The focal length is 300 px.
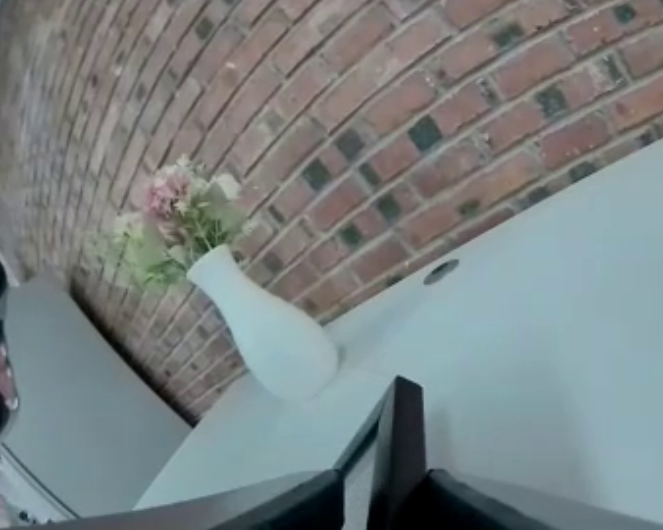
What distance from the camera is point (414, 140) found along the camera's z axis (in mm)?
445

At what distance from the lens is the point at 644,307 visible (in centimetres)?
12.6

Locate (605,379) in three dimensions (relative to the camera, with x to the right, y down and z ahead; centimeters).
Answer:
(14.9, 5.8, 11.3)

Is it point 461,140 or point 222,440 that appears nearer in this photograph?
point 461,140

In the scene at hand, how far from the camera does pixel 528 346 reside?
181mm

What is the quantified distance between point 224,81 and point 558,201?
593mm

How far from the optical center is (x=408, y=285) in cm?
48.1

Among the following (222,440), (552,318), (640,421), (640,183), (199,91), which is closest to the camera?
(640,421)

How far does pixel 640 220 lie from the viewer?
19.0cm

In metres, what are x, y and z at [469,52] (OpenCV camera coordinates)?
(0.186, -0.318, 0.367)

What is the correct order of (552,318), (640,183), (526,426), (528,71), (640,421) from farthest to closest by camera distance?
1. (528,71)
2. (640,183)
3. (552,318)
4. (526,426)
5. (640,421)

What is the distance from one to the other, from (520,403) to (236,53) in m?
0.645

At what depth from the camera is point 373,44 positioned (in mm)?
411

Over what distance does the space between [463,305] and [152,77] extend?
0.748m

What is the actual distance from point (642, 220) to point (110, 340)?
160.5cm

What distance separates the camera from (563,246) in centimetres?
25.4

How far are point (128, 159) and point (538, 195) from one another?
882 millimetres

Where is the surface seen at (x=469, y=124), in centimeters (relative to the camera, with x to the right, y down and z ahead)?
(19.8, -21.7, 40.5)

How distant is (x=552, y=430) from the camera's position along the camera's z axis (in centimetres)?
11.5

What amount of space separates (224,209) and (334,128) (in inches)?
9.64

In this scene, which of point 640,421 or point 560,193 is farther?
point 560,193

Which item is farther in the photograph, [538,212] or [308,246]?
[308,246]

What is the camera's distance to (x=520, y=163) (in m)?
0.393
